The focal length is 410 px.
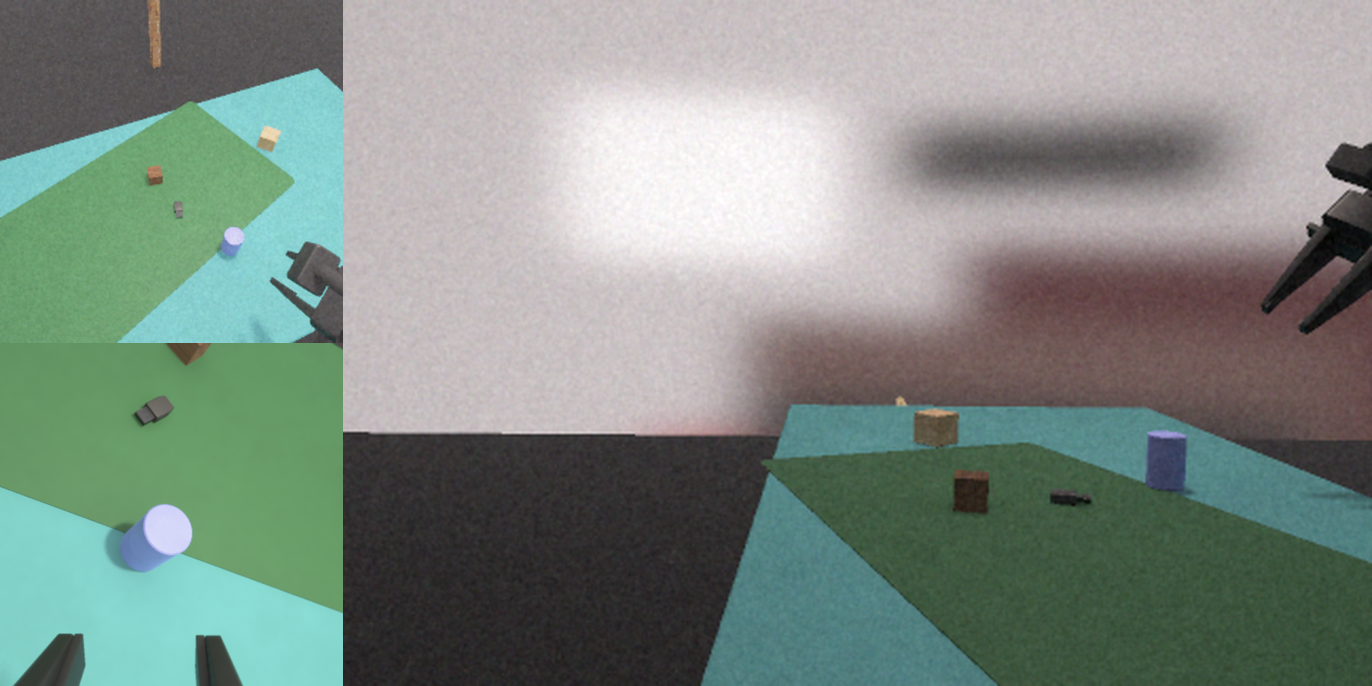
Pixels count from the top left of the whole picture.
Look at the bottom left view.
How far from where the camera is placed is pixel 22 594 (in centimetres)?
25.4

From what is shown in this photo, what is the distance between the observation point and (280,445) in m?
0.39

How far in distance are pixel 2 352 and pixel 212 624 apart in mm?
252

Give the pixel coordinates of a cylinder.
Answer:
(156, 538)

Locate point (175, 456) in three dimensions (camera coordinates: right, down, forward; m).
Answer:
(0.003, -0.047, 0.337)

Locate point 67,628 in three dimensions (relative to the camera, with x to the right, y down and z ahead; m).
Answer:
(-0.065, 0.071, 0.258)

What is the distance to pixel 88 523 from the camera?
0.943 feet

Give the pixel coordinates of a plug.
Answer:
(154, 411)

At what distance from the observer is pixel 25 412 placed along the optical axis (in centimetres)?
29.6

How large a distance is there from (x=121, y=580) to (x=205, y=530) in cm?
8.1

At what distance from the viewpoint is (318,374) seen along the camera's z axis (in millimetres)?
455

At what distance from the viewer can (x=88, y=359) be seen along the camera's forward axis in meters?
0.33

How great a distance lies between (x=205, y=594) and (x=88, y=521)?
101 millimetres

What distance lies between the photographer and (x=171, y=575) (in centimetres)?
30.1

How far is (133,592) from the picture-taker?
0.932 ft
